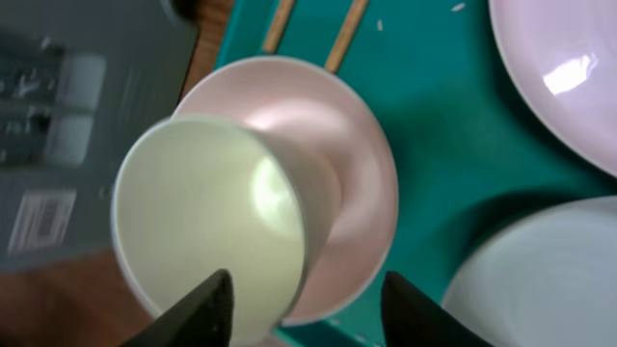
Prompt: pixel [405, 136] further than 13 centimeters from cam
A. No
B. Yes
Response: B.

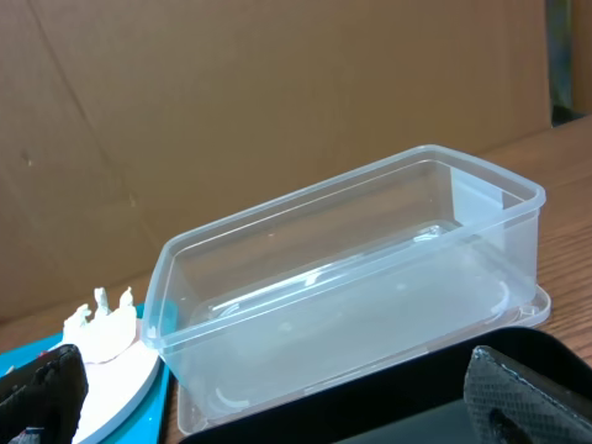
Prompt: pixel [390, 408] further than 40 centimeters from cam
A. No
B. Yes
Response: A.

